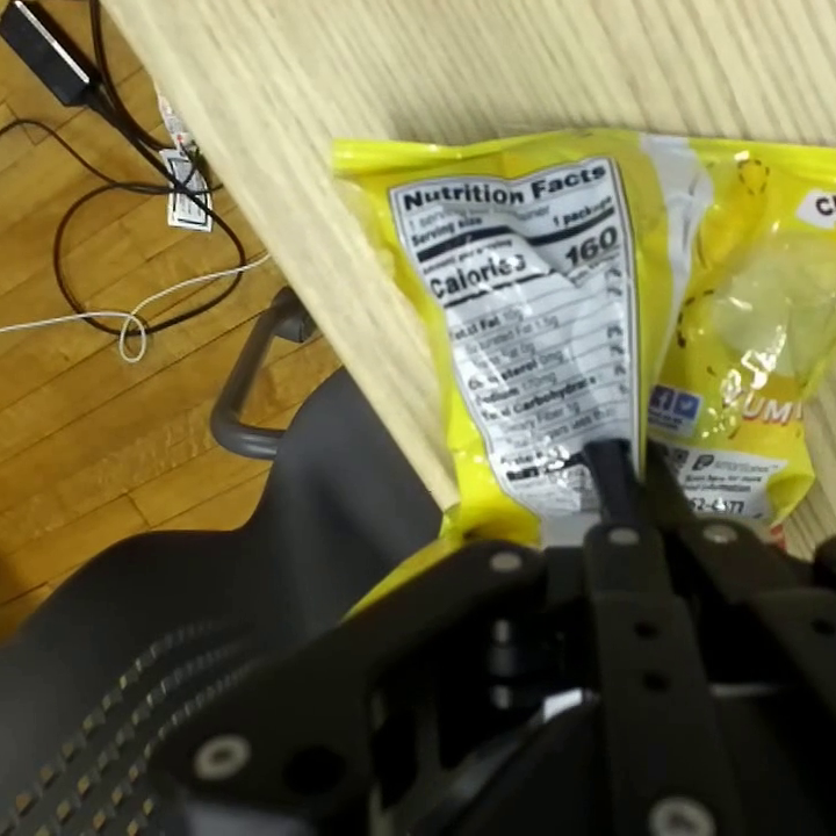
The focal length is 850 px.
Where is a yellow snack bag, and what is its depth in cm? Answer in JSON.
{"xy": [815, 218], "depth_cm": 16.5}
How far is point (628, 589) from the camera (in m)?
0.110
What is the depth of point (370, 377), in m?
0.226
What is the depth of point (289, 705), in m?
0.094
